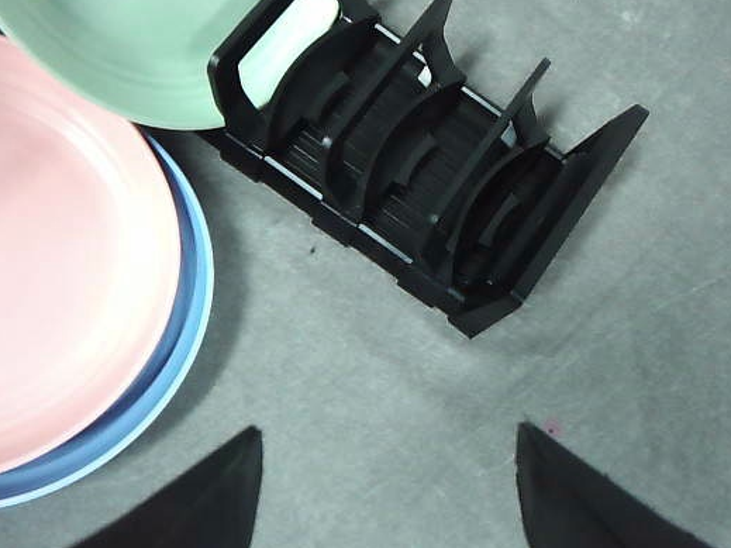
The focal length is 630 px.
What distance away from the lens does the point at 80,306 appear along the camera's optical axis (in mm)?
312

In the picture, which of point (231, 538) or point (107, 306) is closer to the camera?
point (231, 538)

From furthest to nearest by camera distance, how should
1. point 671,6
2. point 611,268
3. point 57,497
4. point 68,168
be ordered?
point 671,6 > point 611,268 > point 68,168 > point 57,497

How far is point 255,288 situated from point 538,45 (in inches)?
9.10

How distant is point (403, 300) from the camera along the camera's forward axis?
0.343 m

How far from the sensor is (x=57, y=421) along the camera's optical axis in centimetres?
28.8

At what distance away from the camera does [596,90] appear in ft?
1.290

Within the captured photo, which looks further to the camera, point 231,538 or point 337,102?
point 337,102

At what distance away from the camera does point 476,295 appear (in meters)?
0.318

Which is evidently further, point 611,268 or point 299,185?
point 611,268

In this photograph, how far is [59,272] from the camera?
31.6 centimetres

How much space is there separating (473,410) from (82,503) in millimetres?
194

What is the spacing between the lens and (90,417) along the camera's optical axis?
278 mm

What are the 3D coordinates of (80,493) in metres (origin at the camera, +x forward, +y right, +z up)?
(0.298, -0.132, -0.102)

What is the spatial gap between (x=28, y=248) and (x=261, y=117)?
130 millimetres

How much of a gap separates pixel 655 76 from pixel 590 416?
22.0 cm

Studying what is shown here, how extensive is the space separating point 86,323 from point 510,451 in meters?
0.221

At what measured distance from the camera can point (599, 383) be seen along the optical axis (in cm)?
34.3

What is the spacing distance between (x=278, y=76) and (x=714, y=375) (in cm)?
29.3

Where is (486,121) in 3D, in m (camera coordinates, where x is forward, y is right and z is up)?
(0.366, 0.070, 0.087)

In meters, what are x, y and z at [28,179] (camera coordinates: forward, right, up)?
(0.324, -0.166, 0.047)

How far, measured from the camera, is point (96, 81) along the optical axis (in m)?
0.284

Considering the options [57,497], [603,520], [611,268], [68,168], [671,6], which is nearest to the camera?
[603,520]
